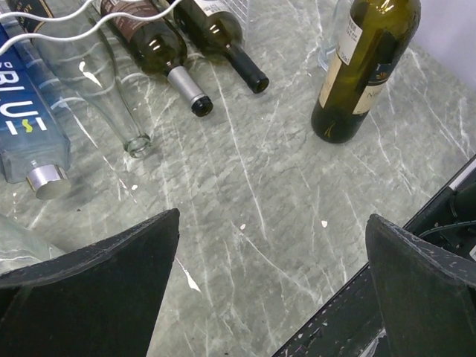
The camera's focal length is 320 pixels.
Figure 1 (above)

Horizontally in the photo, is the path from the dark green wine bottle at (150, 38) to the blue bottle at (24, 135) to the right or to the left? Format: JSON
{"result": "left"}

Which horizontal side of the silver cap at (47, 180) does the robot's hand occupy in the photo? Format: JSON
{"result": "right"}

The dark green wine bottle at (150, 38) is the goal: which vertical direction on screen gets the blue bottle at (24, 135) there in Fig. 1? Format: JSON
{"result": "up"}

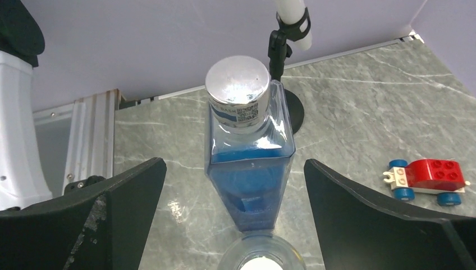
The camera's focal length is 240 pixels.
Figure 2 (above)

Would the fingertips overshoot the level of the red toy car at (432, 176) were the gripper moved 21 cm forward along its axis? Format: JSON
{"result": true}

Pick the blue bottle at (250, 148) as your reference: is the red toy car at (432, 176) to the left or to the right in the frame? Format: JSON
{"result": "right"}

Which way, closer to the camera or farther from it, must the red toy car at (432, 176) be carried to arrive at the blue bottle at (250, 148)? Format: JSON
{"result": "closer"}

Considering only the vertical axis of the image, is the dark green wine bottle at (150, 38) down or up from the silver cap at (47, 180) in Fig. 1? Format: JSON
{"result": "up"}

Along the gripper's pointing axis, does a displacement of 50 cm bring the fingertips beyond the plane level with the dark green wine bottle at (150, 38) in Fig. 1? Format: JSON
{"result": true}

